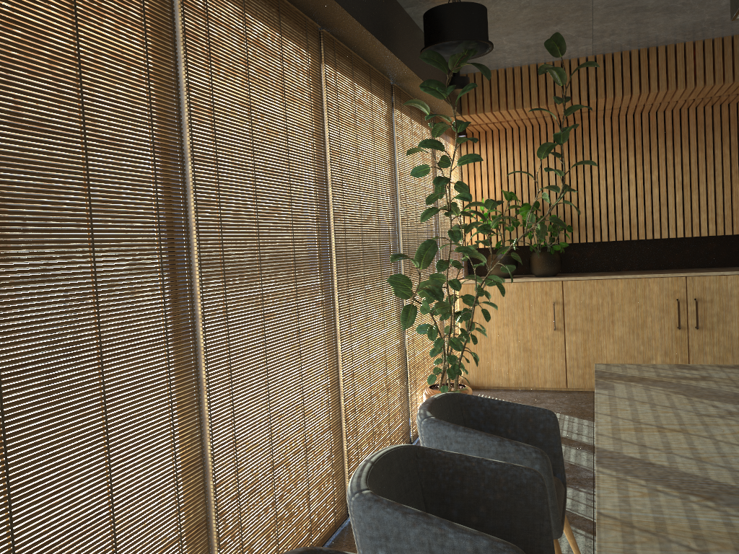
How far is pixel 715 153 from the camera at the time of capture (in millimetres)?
7039

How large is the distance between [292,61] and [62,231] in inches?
76.9

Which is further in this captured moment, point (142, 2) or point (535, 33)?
point (535, 33)

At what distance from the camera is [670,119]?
282 inches

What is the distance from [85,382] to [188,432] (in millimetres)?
596

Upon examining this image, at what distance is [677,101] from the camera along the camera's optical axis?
6807 millimetres

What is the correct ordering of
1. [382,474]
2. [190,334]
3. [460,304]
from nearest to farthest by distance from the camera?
[382,474], [190,334], [460,304]

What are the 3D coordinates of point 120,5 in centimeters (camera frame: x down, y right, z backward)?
(-94, -87, -222)

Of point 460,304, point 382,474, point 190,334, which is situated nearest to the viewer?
point 382,474

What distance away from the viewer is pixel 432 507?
2528 millimetres

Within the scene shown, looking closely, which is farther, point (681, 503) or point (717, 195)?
point (717, 195)

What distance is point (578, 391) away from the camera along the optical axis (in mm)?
7098

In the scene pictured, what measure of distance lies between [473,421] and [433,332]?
1.93 meters

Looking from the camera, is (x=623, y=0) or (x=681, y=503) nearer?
(x=681, y=503)

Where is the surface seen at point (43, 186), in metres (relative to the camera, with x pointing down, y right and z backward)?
(-0.27, -0.96, -1.88)

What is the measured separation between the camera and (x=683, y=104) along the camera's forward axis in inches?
275

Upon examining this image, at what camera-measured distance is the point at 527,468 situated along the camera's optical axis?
247 cm

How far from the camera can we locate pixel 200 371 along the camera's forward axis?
8.63 ft

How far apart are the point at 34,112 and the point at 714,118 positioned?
713 centimetres

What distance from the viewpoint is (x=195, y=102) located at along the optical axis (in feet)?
8.64

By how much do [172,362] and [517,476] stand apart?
54.6 inches

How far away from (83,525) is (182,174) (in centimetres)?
130

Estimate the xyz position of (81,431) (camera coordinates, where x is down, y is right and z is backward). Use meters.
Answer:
(0.48, -0.89, -1.99)
